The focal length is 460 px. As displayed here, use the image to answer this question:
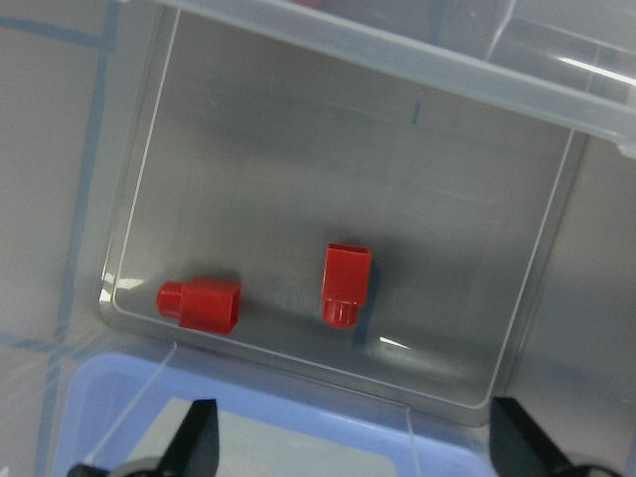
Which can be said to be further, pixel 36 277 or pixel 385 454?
pixel 36 277

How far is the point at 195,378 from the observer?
34.0 centimetres

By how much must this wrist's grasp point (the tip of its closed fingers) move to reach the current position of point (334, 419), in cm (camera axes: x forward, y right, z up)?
(17.8, -0.3, -7.5)

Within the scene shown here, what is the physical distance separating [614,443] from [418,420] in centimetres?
16.3

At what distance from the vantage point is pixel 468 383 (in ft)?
1.202

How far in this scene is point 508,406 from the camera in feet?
0.449

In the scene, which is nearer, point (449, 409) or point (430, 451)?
point (430, 451)

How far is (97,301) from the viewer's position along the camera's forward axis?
36.5 cm

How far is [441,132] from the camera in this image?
34.6 cm

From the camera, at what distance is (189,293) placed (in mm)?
326

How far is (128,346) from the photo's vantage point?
354 mm

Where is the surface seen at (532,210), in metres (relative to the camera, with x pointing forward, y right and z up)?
(0.350, 0.160, 0.021)

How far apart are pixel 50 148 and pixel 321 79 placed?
0.215 metres

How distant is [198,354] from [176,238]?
3.70 inches

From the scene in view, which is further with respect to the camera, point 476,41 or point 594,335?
point 594,335

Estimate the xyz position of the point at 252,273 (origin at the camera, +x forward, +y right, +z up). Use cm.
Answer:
(36.0, -5.4, -2.8)

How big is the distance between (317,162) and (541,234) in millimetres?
180

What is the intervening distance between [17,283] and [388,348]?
300 millimetres

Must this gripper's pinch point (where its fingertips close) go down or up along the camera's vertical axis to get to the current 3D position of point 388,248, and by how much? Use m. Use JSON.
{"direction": "up", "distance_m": 0.050}

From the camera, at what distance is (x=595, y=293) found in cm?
35.6

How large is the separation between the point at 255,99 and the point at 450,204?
0.550ft

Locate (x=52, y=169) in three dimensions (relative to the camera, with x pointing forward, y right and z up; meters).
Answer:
(0.355, -0.209, 0.053)

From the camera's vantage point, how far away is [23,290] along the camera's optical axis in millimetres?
366

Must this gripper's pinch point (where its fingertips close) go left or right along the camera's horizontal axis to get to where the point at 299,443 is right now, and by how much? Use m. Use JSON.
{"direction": "left", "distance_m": 0.026}

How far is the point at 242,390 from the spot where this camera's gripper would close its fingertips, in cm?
20.0
